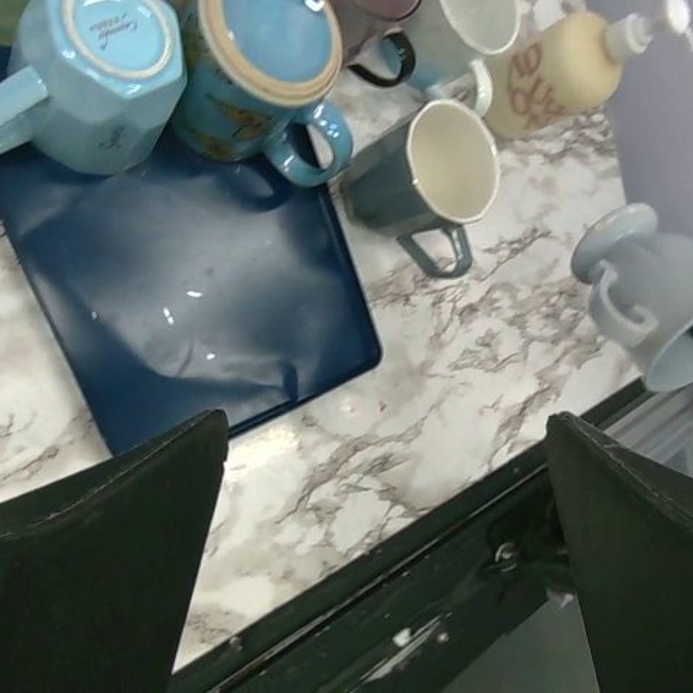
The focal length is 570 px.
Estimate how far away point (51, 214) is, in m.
0.342
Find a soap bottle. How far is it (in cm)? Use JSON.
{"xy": [565, 71], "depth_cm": 46.7}
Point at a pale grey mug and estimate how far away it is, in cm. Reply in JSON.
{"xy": [657, 282], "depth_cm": 31.6}
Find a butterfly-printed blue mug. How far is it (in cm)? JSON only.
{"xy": [263, 58], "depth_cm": 30.4}
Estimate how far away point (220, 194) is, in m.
0.403
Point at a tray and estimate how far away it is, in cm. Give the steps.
Pixel: (195, 285)
Opposite edges: (51, 322), (331, 206)
Span in pixels = sqrt((331 - 51)**2 + (322 - 206)**2) = 303 px
Real span ~ 21.4 cm
Depth = focal length * real span / span in pixels = 570 * 21.4 / 303 = 40.3 cm
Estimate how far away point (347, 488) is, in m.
0.462
